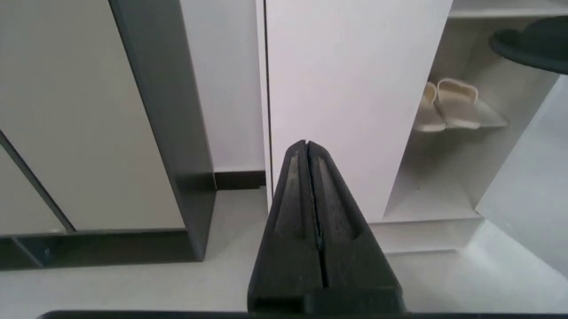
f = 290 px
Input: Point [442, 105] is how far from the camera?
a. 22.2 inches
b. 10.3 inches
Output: a
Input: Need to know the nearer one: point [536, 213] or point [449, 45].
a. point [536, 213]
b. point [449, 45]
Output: a
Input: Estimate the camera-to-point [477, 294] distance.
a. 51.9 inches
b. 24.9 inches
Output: b
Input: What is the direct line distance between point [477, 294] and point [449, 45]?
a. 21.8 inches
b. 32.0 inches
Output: a
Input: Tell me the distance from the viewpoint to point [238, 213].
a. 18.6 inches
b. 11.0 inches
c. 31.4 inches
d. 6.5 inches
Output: c
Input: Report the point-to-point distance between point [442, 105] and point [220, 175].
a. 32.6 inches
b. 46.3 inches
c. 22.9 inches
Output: c
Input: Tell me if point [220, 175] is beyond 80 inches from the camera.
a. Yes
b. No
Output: b
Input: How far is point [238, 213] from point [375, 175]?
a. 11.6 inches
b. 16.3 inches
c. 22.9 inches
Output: b
